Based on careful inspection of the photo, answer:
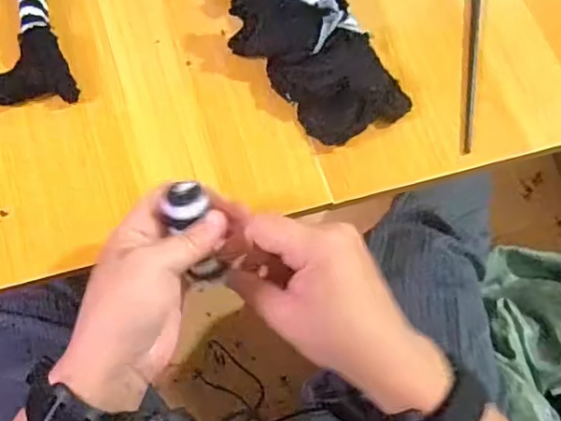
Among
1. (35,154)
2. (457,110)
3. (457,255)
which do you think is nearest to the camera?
(35,154)

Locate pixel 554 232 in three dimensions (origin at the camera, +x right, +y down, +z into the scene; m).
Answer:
(0.421, 0.038, 0.973)

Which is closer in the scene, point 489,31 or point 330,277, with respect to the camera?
point 330,277

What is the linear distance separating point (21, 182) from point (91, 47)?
122mm

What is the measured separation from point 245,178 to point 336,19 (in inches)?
5.20

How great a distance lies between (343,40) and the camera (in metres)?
0.437

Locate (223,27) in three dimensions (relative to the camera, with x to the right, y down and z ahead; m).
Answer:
(-0.047, -0.144, 0.456)

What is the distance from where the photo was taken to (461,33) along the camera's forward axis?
476 mm

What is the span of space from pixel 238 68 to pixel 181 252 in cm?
19.2

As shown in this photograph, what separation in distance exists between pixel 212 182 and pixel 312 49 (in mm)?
122

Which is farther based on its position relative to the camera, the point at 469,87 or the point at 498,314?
the point at 498,314

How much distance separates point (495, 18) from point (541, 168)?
21.75 inches

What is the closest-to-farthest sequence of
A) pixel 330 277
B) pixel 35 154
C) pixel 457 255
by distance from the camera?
1. pixel 330 277
2. pixel 35 154
3. pixel 457 255

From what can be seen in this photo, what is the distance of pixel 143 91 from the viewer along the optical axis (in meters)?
0.428

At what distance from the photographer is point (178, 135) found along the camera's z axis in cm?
41.9

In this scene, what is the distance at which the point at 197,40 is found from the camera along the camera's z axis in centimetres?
44.9

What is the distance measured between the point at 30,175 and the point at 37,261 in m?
0.068

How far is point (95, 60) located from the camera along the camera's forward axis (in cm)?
43.1

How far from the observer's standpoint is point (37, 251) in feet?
1.221

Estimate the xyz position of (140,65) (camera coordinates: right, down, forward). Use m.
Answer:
(-0.109, -0.111, 0.434)

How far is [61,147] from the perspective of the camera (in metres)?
0.406

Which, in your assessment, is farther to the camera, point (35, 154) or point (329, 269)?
point (35, 154)

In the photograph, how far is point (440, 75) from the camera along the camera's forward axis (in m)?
0.463
